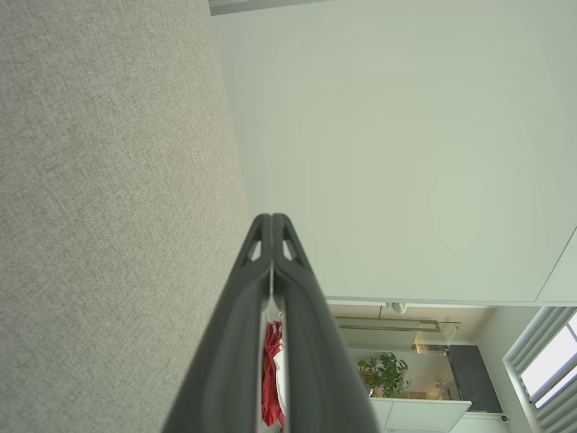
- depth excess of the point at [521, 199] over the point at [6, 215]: 70.4 cm
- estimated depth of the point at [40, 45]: 11.3 cm
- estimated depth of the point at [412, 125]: 71.5 cm
